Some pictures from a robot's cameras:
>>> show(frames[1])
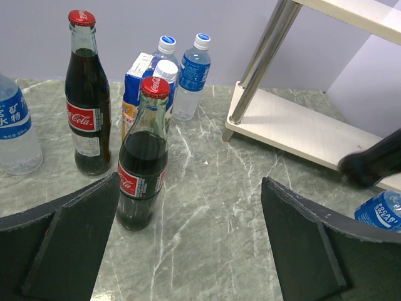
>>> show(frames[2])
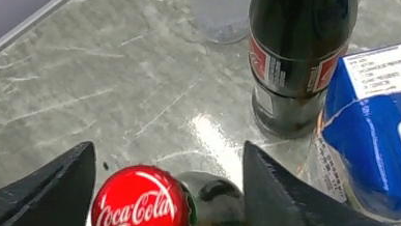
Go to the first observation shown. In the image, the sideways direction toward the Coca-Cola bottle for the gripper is left.
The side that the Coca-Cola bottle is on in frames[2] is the right.
